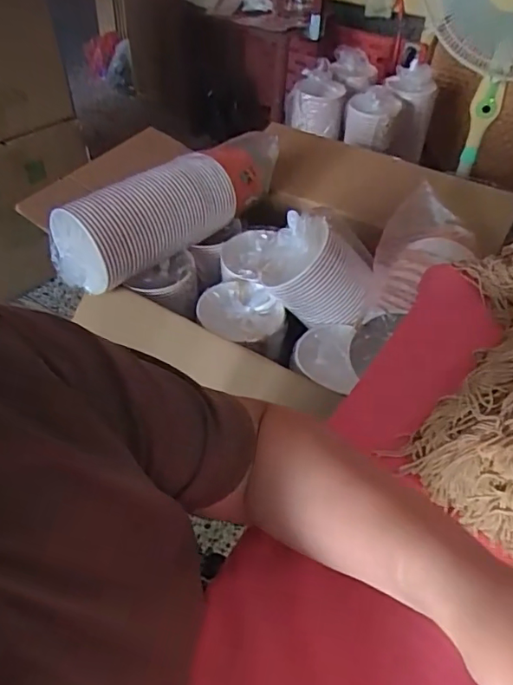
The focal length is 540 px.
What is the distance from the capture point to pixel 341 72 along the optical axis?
1899mm

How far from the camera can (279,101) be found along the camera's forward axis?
2395mm

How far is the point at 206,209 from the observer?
106.9 cm

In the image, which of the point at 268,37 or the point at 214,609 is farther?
the point at 268,37

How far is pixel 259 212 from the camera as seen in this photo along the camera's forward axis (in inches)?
51.20

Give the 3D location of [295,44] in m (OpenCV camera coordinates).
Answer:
(0.165, -1.272, 2.288)

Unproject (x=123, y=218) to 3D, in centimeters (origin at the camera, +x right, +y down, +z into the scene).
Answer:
(-24.9, -23.1, 100.2)

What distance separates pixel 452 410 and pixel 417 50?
7.124 ft

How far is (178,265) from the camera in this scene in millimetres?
1115

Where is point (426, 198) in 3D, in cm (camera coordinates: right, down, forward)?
(34.3, -28.9, 107.9)

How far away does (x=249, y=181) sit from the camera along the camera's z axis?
115.2cm

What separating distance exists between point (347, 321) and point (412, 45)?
1.732 meters

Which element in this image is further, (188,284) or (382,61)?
(382,61)

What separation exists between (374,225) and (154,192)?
51.5 cm

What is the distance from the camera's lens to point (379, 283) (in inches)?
35.61

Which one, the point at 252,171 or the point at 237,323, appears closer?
the point at 237,323

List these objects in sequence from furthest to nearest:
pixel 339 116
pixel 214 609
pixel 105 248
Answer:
pixel 339 116, pixel 105 248, pixel 214 609

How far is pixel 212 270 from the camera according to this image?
1138mm

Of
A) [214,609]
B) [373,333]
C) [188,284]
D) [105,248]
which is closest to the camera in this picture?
[214,609]

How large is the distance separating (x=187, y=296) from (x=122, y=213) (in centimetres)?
20.4

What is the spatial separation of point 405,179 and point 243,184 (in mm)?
390

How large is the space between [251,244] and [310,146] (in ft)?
1.094

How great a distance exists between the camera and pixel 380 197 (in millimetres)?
1244
